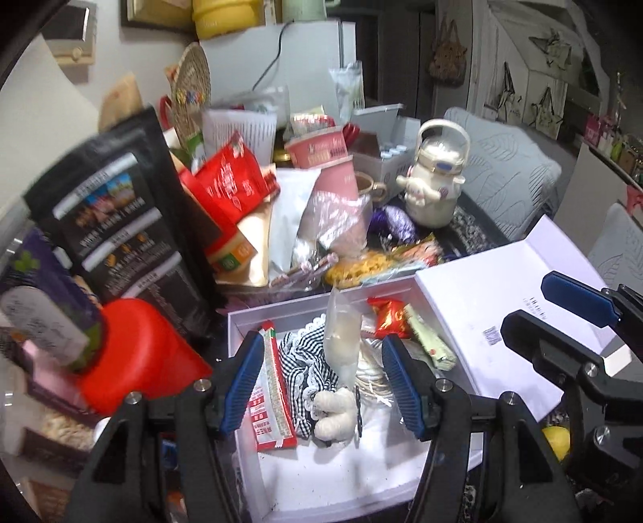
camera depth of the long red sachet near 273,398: 213 mm
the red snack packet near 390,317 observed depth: 253 mm
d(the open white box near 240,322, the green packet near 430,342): 200 mm
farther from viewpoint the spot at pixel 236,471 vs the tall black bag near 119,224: the spot at pixel 236,471
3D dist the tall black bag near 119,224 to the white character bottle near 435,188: 421 mm
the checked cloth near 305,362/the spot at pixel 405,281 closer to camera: the checked cloth near 305,362
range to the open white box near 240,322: 265 mm
